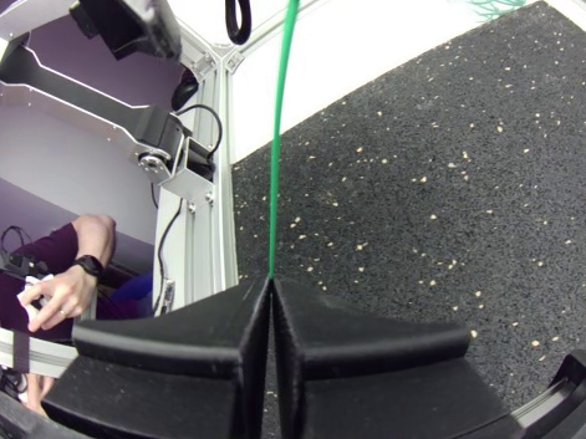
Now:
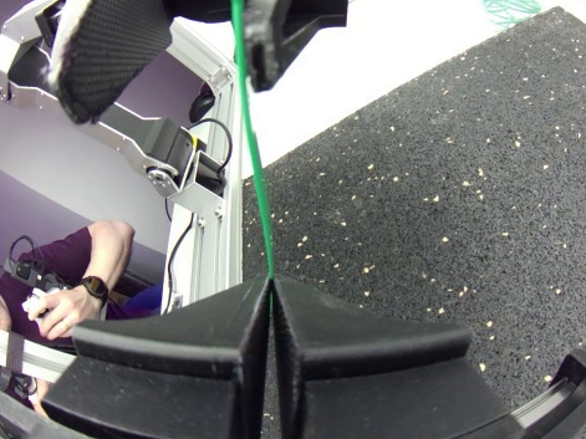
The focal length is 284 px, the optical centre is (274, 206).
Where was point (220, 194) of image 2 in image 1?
[210, 179]
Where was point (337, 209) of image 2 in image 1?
[328, 190]
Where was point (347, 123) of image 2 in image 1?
[335, 108]
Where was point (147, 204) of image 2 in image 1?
[132, 195]
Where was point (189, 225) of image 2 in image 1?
[178, 211]
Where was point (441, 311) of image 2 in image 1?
[432, 283]
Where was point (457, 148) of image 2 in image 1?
[442, 132]
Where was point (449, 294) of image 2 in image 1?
[439, 267]
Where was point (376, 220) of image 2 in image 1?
[367, 200]
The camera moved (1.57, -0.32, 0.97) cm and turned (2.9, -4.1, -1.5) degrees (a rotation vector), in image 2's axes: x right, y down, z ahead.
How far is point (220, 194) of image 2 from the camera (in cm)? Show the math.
Match in image 1: (210, 179)
Lens distortion: small
Without the rotation = (210, 179) rotated by (-2.9, 4.1, 1.5) degrees = (232, 192)
Parallax in x = 232 - 220 = 12 px
Pixels from centre = 232 - 274 = -42 px
Depth = (focal length * move right - pixels from centre * move ahead) / parallax = (284 * 1.57 - (-42) * 0.97) / 12 = (445.88 - (-40.74)) / 12 = 486.62 / 12 = 40.6 cm
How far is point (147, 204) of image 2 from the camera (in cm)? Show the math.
Match in image 1: (132, 195)
Lens distortion: too large to triangulate
Estimated depth ~ 148.4 cm
